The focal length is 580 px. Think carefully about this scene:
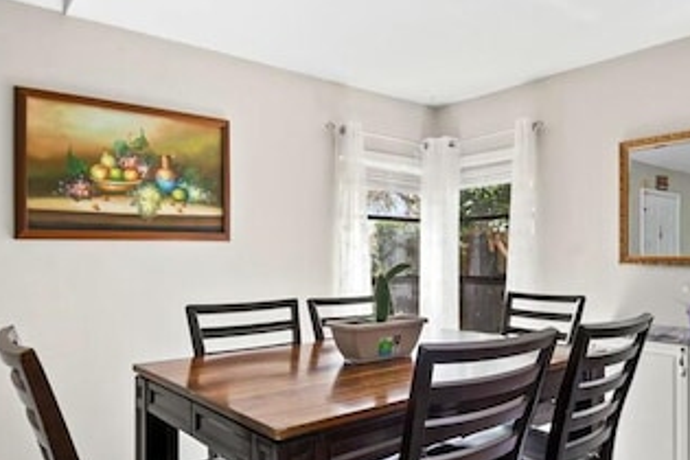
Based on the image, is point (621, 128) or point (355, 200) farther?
point (355, 200)

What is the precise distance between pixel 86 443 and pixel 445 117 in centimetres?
325

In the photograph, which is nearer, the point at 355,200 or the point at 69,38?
the point at 69,38

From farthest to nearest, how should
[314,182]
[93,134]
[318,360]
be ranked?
[314,182]
[93,134]
[318,360]

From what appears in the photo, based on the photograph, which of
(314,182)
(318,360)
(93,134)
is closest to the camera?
(318,360)

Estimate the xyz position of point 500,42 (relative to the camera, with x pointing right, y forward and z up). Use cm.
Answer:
(87, 325, 100)

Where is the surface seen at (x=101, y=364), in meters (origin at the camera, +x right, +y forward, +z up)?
(-1.23, 3.05, -0.71)

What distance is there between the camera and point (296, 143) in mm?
3832

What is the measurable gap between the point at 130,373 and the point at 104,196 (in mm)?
921

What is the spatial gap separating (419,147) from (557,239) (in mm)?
1339

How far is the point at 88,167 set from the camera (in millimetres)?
3048

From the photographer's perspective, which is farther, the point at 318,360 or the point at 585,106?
the point at 585,106

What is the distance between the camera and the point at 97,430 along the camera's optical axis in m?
3.00

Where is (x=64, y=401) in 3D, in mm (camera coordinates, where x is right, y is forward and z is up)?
(-1363, 2925, -862)

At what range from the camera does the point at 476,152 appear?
427 cm

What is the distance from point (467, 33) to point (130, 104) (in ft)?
5.88

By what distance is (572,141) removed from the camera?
142 inches

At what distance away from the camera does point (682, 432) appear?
2.60 m

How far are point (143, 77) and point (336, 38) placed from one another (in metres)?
1.04

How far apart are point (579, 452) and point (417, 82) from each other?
113 inches

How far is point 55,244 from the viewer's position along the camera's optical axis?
2966 millimetres

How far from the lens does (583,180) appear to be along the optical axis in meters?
3.53

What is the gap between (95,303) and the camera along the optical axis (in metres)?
3.05
